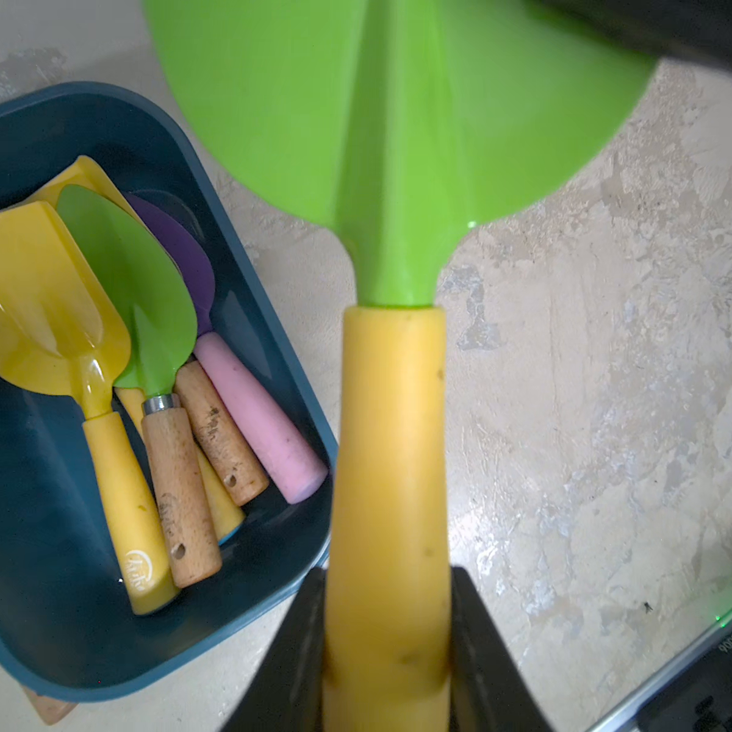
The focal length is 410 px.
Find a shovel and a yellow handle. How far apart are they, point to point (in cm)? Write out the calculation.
Shovel: at (7, 270), depth ≈ 17.9 cm
Yellow handle: at (390, 606), depth ≈ 6.8 cm
Gap in the image plane ≈ 18.3 cm
Depth gap = 17.9 - 6.8 = 11.1 cm
Distance = √(gap in the image plane² + depth gap²) = √(18.3² + 11.1²) = 21.4 cm
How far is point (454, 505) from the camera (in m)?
0.267
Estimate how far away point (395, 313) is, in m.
0.070
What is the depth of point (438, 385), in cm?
7.3
